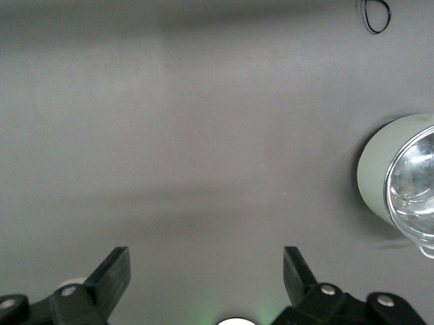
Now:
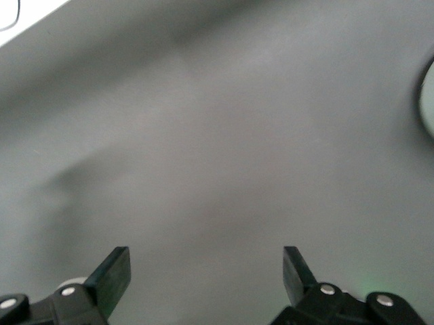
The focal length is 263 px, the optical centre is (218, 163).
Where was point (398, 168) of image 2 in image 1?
[323, 215]
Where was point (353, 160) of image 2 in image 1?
[288, 195]
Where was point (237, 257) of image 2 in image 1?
[154, 252]
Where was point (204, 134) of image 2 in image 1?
[160, 124]
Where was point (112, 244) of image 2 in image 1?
[32, 202]
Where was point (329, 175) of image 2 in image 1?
[263, 202]
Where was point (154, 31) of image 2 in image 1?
[144, 8]
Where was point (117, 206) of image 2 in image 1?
[50, 165]
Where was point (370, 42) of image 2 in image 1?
[334, 95]
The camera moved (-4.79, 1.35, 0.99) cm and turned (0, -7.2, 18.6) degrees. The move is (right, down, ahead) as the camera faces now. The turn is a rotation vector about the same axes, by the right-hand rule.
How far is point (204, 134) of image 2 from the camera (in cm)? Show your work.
Same point in image 1: (160, 124)
Lens distortion: small
Corrected for the turn = (160, 124) rotated by (0, 7.2, -18.6) degrees = (184, 140)
Disparity in x = 184 − 204 = -20 px
Pixels from centre = 184 − 218 = -34 px
Depth = (focal length × move right − pixels from centre × move ahead) ÷ disparity = (263 × (-4.79) − (-34) × 0.99) ÷ (-20) = (-1259.77 − (-33.66)) ÷ (-20) = -1226.11 ÷ (-20) = 61.3 cm
